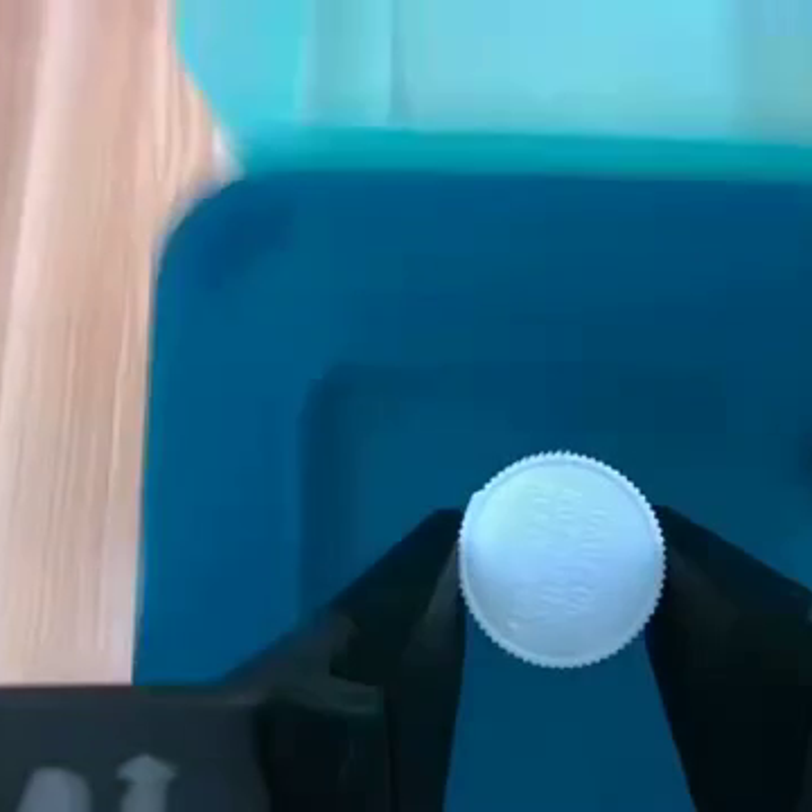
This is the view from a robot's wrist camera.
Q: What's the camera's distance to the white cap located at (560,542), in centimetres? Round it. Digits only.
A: 9
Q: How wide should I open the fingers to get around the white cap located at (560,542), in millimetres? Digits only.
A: 24
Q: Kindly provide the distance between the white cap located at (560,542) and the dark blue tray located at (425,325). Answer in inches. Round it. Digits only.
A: 3
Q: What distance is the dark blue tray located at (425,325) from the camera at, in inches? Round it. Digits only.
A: 6
